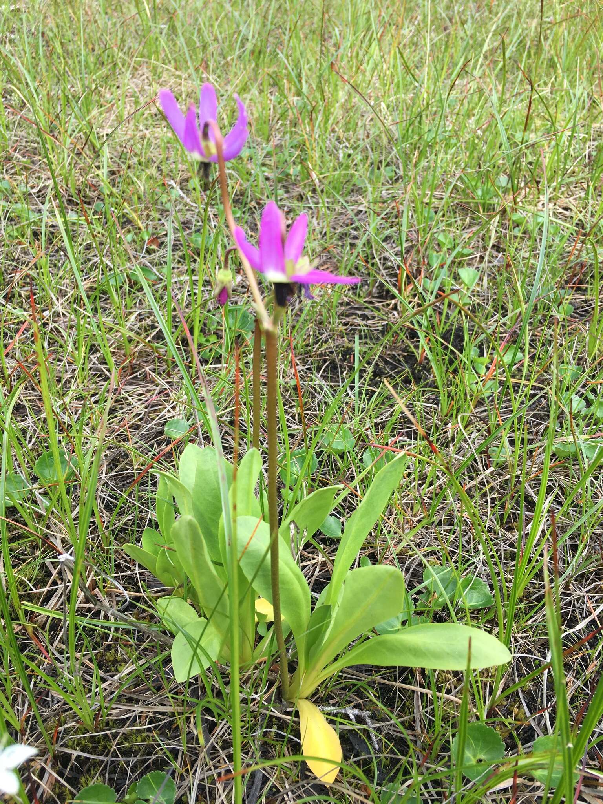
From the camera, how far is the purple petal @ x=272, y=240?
It's roughly 22.0 centimetres from the lens.
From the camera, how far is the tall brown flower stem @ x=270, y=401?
It's roughly 22.6 centimetres from the lens.
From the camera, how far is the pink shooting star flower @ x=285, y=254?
It's roughly 22.2 centimetres from the lens.
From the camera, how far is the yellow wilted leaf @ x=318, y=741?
It's roughly 27.7 centimetres from the lens.
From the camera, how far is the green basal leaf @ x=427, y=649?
It's roughly 26.6 centimetres from the lens.
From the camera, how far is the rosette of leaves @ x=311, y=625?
It's roughly 29.4 centimetres from the lens.
